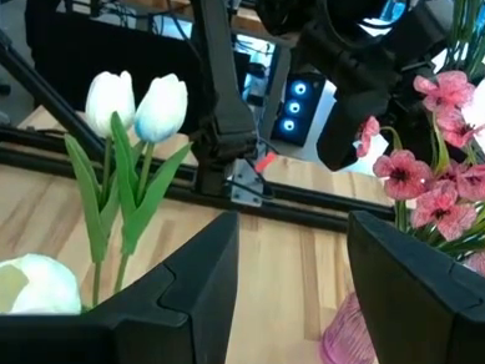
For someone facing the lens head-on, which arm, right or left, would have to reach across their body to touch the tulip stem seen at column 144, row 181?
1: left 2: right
1
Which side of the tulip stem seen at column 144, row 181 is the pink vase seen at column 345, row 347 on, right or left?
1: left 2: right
2
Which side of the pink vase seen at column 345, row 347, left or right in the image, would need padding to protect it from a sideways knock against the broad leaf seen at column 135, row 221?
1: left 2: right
1
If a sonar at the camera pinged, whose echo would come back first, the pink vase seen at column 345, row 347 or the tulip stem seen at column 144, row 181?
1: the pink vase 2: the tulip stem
2
